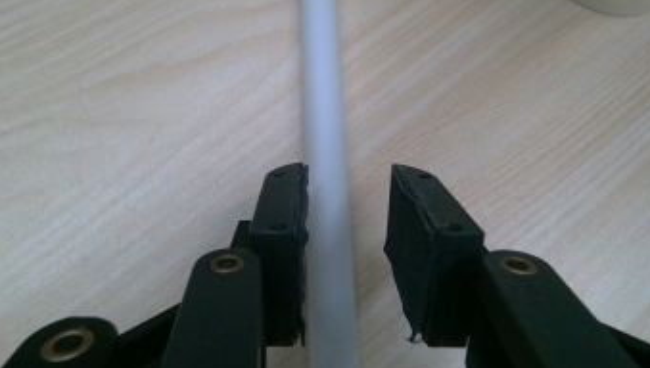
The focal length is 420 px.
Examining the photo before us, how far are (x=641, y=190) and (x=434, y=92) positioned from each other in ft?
0.23

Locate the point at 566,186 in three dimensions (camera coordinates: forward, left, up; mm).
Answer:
(128, -74, -1)

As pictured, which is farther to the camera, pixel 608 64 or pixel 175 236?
pixel 608 64

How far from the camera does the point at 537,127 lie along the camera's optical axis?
0.445ft

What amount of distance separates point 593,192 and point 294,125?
94mm

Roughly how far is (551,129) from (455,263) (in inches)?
3.38

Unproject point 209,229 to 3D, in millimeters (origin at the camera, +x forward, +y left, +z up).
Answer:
(116, 32, -13)

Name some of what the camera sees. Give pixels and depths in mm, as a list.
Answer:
- rod (325,142): 106 mm

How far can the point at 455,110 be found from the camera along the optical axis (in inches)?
5.36

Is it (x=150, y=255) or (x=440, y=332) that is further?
(x=150, y=255)

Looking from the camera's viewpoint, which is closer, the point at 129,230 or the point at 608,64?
the point at 129,230

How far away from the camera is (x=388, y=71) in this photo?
14.0 cm

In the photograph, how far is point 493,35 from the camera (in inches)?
5.86

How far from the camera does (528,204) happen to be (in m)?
0.12

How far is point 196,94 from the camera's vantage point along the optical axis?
0.432 ft

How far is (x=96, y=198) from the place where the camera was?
0.383 ft

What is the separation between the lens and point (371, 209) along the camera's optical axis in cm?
11.7
